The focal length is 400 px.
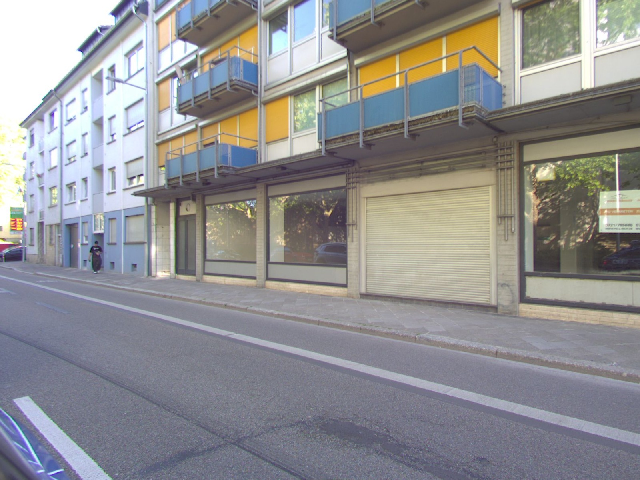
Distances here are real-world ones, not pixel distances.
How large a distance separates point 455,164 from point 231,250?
10871mm

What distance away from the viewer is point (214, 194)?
15505 mm

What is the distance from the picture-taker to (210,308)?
1055 centimetres

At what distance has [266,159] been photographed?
13.3 metres

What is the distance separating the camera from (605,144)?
6699 millimetres

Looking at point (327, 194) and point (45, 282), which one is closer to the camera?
point (327, 194)

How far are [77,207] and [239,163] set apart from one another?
783 inches

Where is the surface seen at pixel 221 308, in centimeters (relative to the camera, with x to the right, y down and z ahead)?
(-259, 175, 1066)

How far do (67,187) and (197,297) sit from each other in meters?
23.1

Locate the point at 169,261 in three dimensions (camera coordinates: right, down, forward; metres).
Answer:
(-7.10, 0.98, 19.22)

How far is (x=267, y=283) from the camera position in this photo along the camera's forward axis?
1314cm

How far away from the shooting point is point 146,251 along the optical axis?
1892cm

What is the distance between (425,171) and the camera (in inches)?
352

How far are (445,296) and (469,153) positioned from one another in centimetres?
306

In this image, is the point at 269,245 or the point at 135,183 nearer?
the point at 269,245

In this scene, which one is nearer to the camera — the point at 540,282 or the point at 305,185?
the point at 540,282

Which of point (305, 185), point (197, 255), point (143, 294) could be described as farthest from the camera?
point (197, 255)

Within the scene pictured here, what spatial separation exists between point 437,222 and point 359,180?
238 centimetres

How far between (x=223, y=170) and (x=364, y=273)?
5490 millimetres

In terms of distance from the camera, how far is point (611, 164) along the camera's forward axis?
7.57m

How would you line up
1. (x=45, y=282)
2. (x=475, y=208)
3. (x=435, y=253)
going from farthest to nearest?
1. (x=45, y=282)
2. (x=435, y=253)
3. (x=475, y=208)

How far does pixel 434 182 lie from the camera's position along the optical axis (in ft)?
29.3

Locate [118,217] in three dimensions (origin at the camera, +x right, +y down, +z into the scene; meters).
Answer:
(-10.92, -1.17, 22.24)
